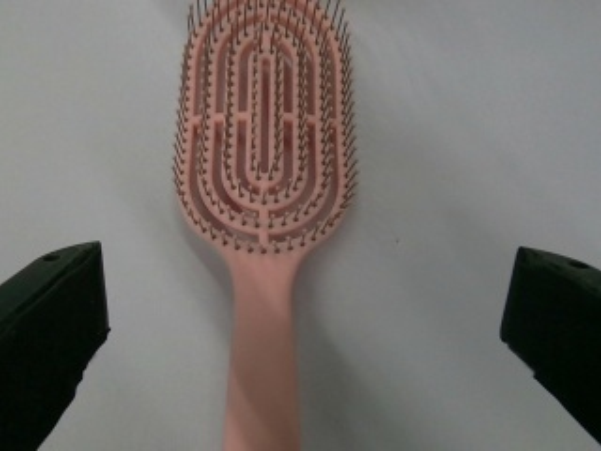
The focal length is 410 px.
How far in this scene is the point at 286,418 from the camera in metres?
0.131

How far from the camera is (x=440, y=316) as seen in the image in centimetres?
16.8

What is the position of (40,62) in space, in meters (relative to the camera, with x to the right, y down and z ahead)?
(-0.118, -0.074, 0.175)

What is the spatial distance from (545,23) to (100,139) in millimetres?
214

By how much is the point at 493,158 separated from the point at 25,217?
201mm

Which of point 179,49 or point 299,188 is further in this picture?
point 179,49

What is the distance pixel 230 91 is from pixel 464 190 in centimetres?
10.8

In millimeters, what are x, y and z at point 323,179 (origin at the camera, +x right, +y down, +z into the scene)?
(9, -18, 160)

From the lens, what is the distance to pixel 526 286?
0.089 meters

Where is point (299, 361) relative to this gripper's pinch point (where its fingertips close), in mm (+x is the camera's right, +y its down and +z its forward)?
(1, 46, 45)

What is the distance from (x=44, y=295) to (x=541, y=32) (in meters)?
0.233

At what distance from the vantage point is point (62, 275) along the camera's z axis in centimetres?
7.2

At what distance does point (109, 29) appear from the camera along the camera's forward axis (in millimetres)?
182

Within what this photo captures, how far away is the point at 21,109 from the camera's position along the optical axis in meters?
0.169

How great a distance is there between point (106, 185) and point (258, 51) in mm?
85

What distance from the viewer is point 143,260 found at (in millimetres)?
160

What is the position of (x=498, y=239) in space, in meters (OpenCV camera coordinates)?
(0.082, 0.006, 0.178)

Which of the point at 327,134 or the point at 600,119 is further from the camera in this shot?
the point at 600,119

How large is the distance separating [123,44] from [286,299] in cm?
13.9

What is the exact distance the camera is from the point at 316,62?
173mm

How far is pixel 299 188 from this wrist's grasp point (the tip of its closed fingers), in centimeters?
5.0

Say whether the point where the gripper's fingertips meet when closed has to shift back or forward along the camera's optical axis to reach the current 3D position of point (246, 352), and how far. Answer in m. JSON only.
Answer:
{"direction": "forward", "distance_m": 0.022}

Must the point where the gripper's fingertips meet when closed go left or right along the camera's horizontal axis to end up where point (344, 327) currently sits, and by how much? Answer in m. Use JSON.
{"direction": "right", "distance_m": 0.019}

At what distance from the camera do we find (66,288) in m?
0.071
